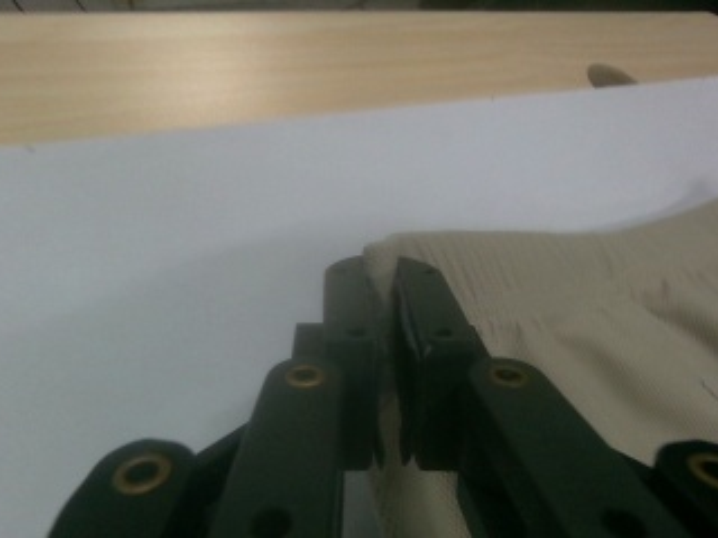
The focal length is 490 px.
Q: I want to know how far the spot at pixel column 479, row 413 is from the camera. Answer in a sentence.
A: Its depth is about 6.9 cm.
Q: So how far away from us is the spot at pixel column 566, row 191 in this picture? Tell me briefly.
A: About 22.5 cm from the camera.
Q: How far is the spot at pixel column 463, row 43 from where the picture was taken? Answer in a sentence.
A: It's about 31.5 cm away.
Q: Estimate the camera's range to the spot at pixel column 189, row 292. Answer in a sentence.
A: Its depth is about 14.1 cm.
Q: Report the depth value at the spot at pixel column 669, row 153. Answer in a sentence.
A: That's 27.4 cm.
